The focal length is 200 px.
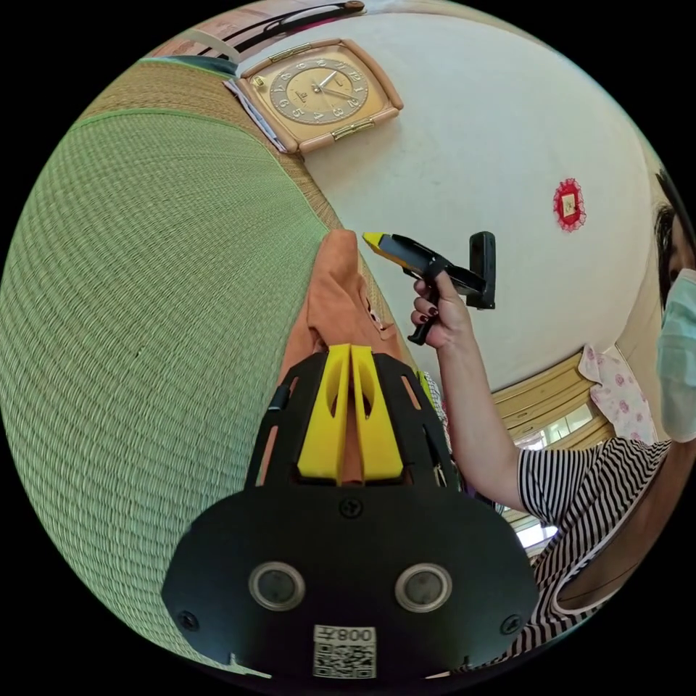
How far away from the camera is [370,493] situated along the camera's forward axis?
0.051 meters

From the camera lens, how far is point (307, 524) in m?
0.043

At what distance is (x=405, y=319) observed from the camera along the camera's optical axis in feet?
3.035

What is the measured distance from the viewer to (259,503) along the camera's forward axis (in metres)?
0.047

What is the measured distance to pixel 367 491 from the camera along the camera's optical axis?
51 mm

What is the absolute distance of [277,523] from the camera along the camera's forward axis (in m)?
0.042

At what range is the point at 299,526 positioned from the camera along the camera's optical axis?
0.042m

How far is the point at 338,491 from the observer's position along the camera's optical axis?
51 mm

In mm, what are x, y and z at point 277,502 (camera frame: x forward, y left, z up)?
(47, 21, -43)

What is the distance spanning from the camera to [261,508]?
0.148 feet

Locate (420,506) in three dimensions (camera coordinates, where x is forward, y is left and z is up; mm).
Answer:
(46, -20, -43)
